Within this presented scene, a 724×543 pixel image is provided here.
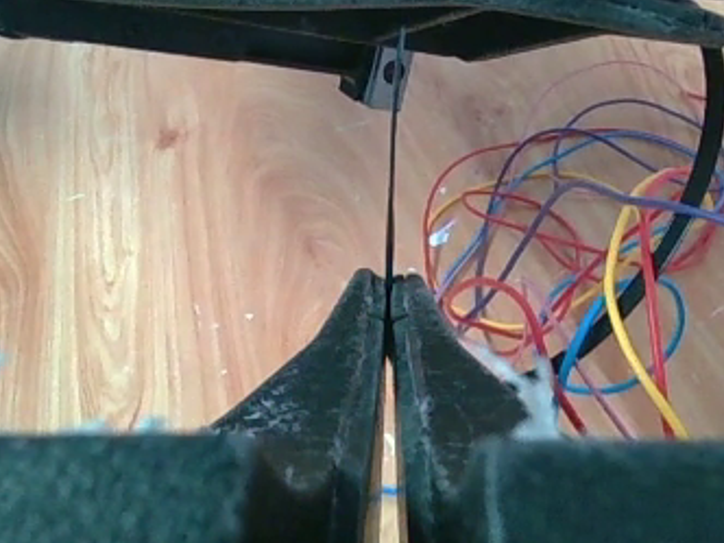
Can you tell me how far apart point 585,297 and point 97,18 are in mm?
222

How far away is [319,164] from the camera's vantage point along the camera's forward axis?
1.362ft

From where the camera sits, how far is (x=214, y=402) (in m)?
0.335

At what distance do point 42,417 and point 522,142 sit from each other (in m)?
0.238

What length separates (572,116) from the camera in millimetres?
398

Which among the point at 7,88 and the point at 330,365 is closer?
the point at 330,365

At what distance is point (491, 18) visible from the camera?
178 millimetres

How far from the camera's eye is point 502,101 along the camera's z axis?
416 mm

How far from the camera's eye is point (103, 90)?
1.656ft

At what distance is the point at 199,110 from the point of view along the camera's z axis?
0.468 meters

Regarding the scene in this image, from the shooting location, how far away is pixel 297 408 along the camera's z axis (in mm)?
88

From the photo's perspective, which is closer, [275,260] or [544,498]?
[544,498]

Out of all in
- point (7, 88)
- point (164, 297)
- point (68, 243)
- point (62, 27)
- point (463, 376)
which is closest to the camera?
point (463, 376)

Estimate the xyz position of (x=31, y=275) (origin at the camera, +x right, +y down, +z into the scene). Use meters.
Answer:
(-0.155, 0.001, 0.408)

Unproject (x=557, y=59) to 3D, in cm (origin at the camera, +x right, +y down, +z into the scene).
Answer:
(10.2, -11.0, 42.9)

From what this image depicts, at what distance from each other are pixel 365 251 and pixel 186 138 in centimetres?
14.1

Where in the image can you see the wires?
(650, 293)

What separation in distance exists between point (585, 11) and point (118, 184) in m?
0.347
